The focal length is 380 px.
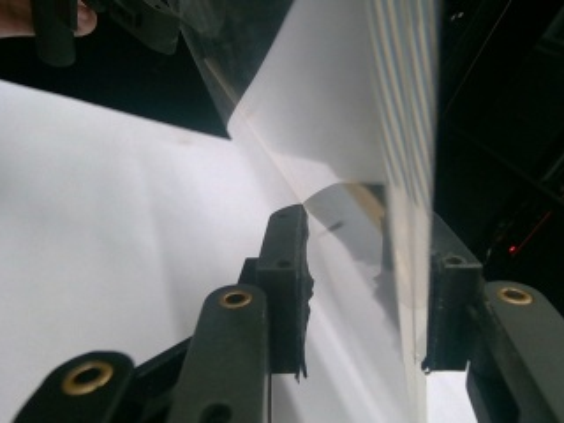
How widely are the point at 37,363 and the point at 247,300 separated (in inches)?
8.77

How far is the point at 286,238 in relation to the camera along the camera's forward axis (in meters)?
0.089

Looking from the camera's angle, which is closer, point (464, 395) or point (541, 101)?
point (464, 395)

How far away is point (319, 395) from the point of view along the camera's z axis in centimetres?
28.2

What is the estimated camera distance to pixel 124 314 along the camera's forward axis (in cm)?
27.9

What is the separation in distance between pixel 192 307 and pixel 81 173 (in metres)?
0.187

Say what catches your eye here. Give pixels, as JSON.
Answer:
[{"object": "plate", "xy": [332, 106]}]

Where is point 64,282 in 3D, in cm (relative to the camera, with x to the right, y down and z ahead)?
(-15.2, 5.0, 28.2)

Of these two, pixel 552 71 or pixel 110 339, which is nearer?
pixel 110 339

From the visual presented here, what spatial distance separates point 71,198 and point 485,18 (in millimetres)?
1453

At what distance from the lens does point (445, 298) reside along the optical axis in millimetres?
73

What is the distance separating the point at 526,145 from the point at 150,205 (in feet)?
4.668

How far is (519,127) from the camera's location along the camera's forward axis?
4.472 feet

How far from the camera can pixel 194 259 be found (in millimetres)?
352

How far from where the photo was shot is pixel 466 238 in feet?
5.107

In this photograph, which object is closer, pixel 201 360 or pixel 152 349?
pixel 201 360

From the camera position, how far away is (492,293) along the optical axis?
2.65 inches

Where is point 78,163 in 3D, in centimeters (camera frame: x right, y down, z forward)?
(-20.2, -4.8, 40.1)
